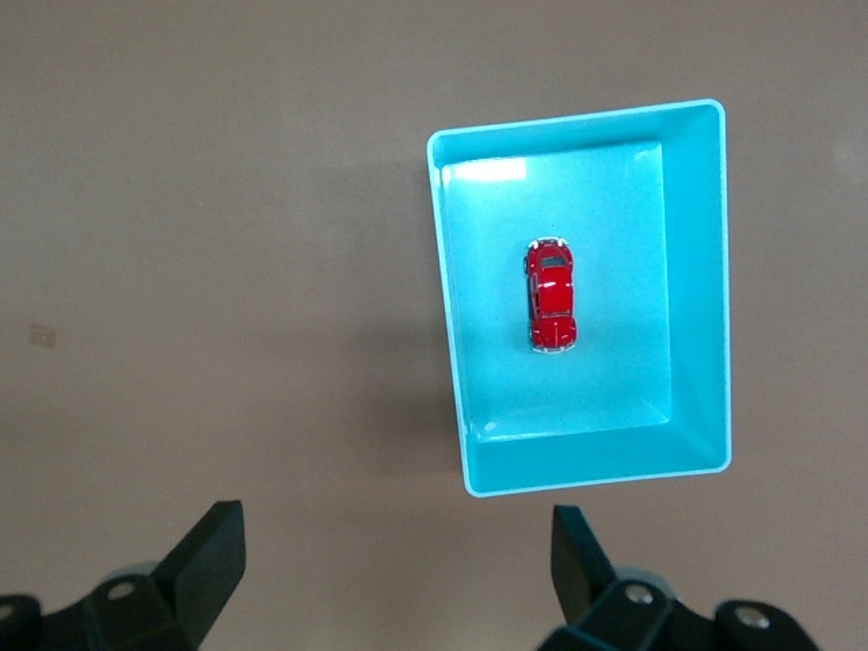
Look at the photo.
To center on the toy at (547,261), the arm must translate right.
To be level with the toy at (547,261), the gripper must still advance 14 in.
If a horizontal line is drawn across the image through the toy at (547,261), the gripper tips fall below it.
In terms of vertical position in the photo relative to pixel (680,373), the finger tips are further down.
